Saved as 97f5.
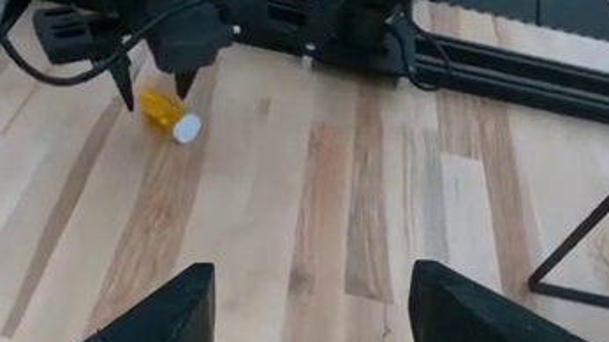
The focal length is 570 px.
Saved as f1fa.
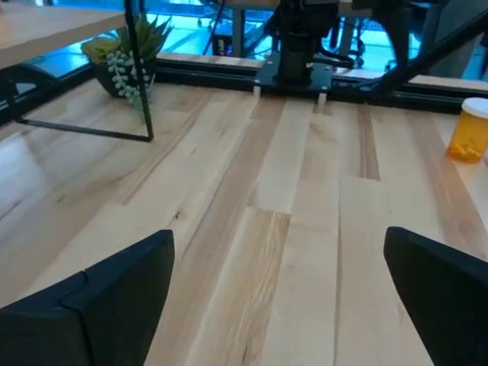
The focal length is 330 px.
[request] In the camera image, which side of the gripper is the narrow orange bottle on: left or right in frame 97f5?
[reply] Left.
